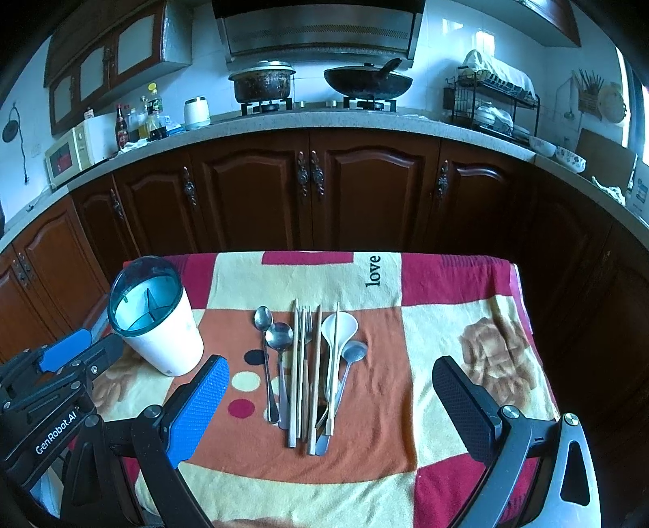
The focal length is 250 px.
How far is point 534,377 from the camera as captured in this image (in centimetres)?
26.8

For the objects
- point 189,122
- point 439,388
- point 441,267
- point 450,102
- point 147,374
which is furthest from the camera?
point 450,102

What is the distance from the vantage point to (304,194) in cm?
74.5

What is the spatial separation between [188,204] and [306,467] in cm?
86.5

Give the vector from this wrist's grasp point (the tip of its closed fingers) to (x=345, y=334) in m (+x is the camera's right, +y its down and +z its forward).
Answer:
(0.026, 0.029, 0.225)

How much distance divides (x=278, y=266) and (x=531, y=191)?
93.5cm

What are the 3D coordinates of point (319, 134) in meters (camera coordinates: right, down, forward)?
(-0.021, -0.438, 0.616)

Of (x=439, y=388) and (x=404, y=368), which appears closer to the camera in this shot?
(x=439, y=388)

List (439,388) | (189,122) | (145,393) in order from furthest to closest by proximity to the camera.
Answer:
(189,122) > (145,393) > (439,388)

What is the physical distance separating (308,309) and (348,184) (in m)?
0.483

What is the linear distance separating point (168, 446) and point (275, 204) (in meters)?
0.795

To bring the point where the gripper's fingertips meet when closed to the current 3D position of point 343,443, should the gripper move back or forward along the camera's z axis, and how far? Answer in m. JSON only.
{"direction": "forward", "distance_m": 0.118}

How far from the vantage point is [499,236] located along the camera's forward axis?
793 millimetres

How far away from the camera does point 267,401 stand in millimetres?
289

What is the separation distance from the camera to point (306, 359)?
1.083 ft

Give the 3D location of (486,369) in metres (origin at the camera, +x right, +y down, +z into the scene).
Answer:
(0.235, 0.118, 0.302)

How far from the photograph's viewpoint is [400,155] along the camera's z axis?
651mm

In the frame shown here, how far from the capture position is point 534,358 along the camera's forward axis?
29.3cm

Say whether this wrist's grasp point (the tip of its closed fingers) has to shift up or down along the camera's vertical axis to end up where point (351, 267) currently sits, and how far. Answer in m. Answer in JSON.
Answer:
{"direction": "up", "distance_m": 0.073}

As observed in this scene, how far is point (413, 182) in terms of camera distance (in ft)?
2.305

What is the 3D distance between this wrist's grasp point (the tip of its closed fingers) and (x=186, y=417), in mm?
79

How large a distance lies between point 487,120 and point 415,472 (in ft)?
4.129

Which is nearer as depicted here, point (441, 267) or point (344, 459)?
point (344, 459)

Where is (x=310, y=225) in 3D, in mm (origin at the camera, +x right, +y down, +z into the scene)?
(-55, -213, 821)

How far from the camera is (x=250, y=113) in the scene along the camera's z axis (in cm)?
78.1

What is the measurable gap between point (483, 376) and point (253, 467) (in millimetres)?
326
